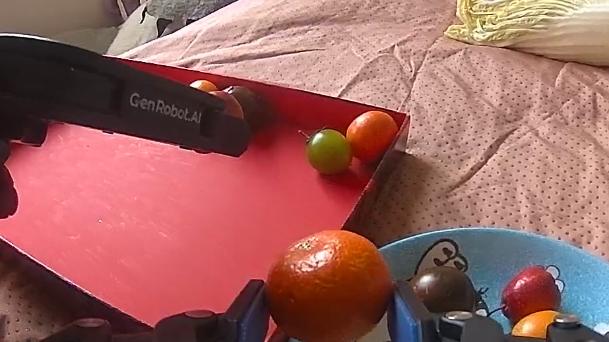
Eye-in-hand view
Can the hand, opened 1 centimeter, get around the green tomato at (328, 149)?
No

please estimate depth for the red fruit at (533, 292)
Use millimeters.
The camera is 236 millimeters from the red fruit at (533, 292).

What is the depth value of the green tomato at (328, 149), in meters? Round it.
0.34 meters from the camera.

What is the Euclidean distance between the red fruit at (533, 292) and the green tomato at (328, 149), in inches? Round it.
Looks like 7 inches.

